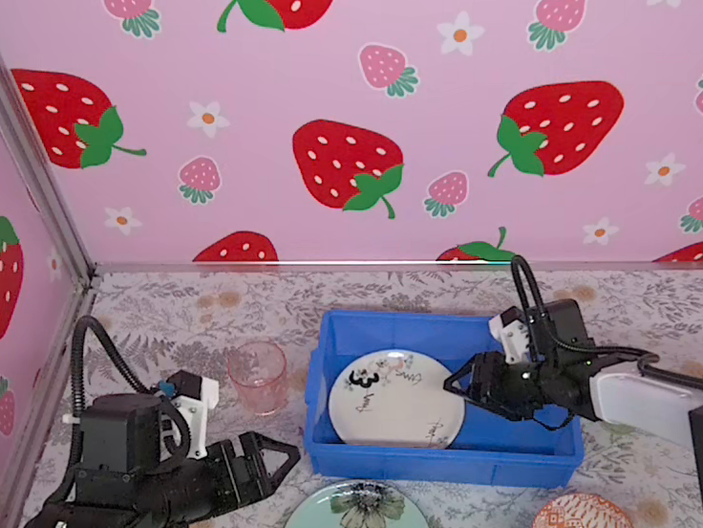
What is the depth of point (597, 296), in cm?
120.8
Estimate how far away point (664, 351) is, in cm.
112.3
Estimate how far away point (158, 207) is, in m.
1.185
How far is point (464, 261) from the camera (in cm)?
127.2
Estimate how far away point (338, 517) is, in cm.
93.0
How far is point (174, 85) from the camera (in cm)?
101.6
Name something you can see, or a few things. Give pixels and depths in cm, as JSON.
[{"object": "pink translucent cup", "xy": [260, 376], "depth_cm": 108.9}]
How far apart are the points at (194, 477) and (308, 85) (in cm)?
61.3
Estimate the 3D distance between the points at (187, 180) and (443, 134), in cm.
42.2
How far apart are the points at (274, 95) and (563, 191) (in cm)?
49.2
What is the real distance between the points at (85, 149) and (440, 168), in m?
0.561
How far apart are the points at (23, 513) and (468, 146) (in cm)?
84.3
